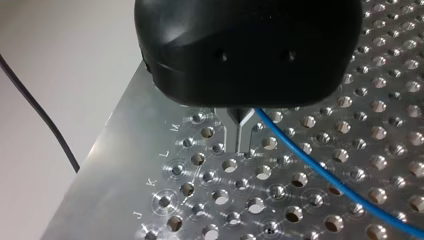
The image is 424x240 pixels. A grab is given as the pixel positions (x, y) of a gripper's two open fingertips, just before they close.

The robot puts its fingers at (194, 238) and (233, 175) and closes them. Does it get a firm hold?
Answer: No

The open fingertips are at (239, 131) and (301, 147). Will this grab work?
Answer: No

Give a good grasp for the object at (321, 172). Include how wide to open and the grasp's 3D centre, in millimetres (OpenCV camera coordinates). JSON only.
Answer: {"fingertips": [[266, 173], [300, 122]], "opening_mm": 40, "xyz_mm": [40, 10, 175]}

